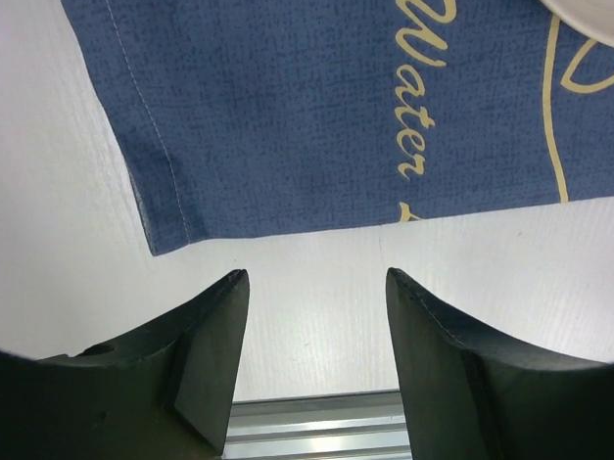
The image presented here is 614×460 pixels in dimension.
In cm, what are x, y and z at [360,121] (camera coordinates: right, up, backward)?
(2.5, 5.1, -18.0)

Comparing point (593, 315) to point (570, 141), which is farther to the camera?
point (593, 315)

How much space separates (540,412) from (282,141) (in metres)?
0.154

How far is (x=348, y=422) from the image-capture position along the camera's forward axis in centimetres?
29.6

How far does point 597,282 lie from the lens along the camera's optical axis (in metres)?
0.237

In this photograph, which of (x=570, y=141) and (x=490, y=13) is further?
(x=570, y=141)

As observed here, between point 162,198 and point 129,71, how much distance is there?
5.8 centimetres

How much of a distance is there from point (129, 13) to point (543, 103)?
187 mm

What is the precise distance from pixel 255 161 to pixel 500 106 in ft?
0.395

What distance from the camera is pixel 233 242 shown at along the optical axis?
217 millimetres

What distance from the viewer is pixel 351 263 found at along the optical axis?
226 mm

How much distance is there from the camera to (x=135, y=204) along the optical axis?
0.204 meters

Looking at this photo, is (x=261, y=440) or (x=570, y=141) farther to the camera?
(x=261, y=440)

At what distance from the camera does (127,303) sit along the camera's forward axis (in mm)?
237

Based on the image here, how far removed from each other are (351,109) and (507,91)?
74 millimetres

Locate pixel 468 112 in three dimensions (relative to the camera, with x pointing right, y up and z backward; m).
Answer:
(0.077, 0.056, -0.180)

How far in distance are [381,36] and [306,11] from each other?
0.034m

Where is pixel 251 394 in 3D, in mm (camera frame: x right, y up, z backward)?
(-41, -122, -282)

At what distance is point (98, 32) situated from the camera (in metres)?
0.159

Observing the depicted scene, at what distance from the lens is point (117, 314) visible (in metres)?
0.241

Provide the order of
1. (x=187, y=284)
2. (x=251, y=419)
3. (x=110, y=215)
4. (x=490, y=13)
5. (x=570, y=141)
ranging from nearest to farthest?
(x=490, y=13), (x=570, y=141), (x=110, y=215), (x=187, y=284), (x=251, y=419)

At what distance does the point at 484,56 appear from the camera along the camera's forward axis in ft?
0.551

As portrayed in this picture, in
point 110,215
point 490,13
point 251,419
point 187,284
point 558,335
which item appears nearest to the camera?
point 490,13
